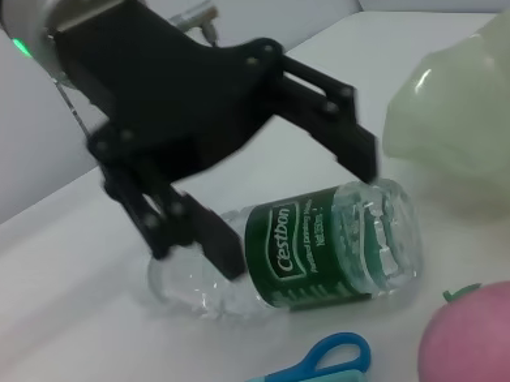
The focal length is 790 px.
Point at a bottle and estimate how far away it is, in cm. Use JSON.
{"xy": [333, 245], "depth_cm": 40.5}
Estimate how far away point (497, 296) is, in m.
0.29
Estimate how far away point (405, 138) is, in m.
0.48
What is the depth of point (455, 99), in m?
0.53
